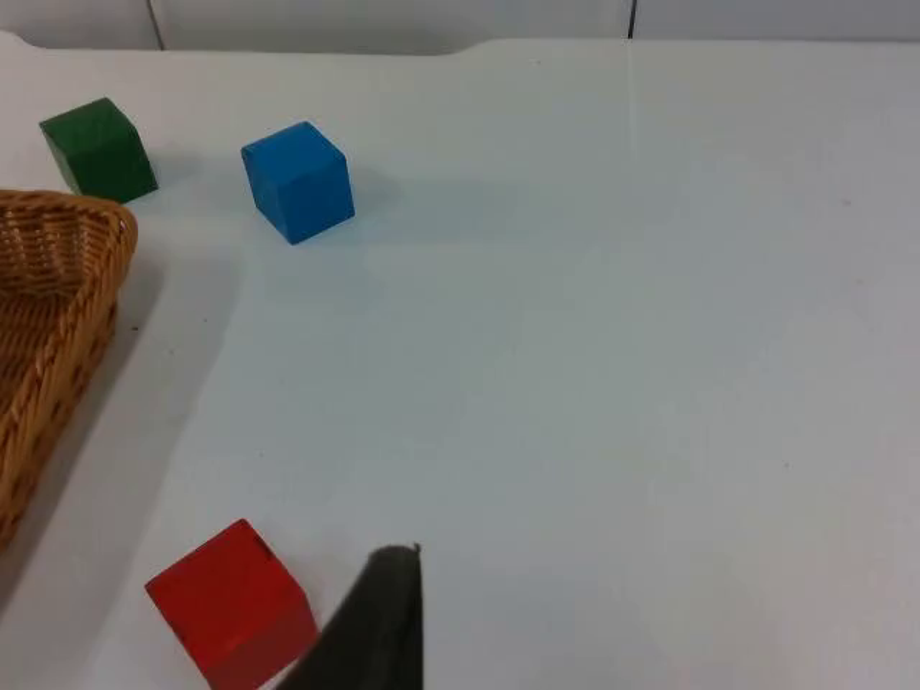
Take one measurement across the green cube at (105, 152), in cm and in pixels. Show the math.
Real size ≈ 5.3 cm
Edge pixels: (61, 171), (138, 138)
Apparent size = √((138 − 61)² + (171 − 138)²) = 84 px
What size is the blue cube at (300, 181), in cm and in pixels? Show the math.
Real size ≈ 6.6 cm
Edge pixels: (279, 132), (321, 230)
Apparent size = √((321 − 279)² + (230 − 132)²) = 107 px
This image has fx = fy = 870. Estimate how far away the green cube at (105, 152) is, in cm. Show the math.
Depth = focal length × real size ÷ apparent size = 870 × 5.3 ÷ 84 = 54.9 cm
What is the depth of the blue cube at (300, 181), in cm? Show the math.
Depth = focal length × real size ÷ apparent size = 870 × 6.6 ÷ 107 = 53.7 cm
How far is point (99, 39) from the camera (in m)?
0.758
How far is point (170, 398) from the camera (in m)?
0.495
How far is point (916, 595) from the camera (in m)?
0.410
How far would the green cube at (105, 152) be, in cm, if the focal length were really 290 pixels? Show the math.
Depth = focal length × real size ÷ apparent size = 290 × 5.3 ÷ 84 = 18.3 cm
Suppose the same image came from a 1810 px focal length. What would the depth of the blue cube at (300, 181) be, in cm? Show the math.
Depth = focal length × real size ÷ apparent size = 1810 × 6.6 ÷ 107 = 111.6 cm
